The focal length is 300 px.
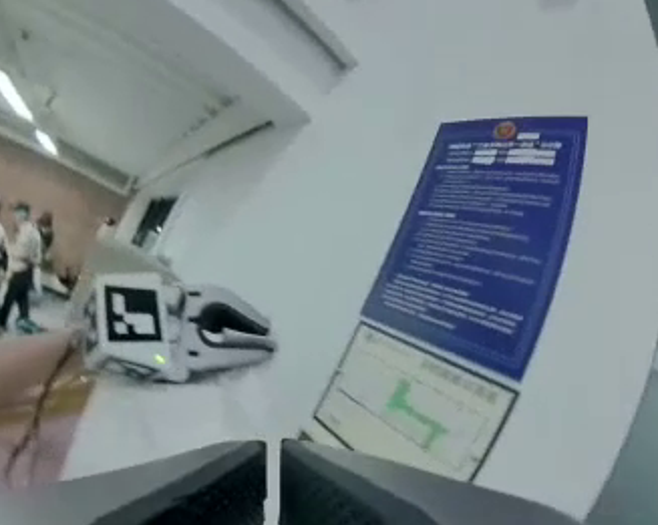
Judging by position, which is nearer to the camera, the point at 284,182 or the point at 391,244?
the point at 391,244

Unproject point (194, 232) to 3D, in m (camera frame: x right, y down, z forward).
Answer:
(-0.710, -0.171, 1.517)

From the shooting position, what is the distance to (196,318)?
29.2 centimetres

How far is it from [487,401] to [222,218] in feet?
4.047

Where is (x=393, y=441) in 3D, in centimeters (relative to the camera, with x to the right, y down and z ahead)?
(10.8, 27.5, 43.1)

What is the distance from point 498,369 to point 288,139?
110.2 cm

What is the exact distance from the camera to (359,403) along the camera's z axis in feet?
1.639

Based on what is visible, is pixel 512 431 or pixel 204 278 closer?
pixel 512 431

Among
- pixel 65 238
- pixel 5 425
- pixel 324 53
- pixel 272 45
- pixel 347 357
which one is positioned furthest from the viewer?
pixel 65 238

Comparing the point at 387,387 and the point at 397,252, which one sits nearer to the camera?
the point at 387,387

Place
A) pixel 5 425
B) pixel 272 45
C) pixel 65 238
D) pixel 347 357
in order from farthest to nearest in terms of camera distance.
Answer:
pixel 65 238 → pixel 272 45 → pixel 347 357 → pixel 5 425

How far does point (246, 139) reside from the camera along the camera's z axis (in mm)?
1596

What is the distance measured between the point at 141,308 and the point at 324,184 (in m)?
0.712

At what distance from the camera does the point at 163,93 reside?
72.04 inches

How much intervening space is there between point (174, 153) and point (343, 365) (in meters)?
2.894

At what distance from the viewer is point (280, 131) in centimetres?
129.2

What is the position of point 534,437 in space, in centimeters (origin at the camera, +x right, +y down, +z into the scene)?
(26.8, 21.0, 32.1)

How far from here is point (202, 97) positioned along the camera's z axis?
176.2 cm

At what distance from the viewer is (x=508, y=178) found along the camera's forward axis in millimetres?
504

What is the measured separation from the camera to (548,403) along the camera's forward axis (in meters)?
0.331

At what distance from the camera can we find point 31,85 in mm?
1994

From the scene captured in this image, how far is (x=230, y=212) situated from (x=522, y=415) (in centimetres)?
121.9

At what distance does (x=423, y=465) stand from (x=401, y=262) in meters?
0.346
